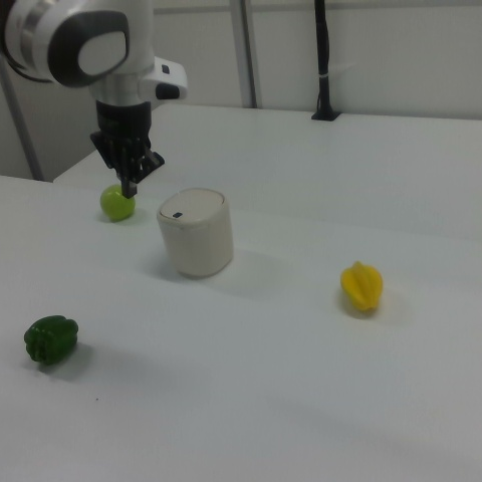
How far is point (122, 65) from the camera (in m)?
0.766
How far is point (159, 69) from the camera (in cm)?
81.3
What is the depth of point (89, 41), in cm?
67.6
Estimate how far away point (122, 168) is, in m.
0.918
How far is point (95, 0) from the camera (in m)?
0.686
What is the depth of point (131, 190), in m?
0.940
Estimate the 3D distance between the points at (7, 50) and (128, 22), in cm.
14.4
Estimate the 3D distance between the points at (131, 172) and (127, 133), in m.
0.084
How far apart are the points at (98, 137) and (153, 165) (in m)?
0.110
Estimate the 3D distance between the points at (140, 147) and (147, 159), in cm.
2.2
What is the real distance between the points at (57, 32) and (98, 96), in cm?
14.8
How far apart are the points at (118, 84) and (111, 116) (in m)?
0.055
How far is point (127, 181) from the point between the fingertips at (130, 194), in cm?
4.0
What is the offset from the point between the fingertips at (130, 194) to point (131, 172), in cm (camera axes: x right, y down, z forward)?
1.1, -2.9, -5.0
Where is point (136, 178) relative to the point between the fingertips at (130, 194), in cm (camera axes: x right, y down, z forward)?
1.9, -2.0, -5.5
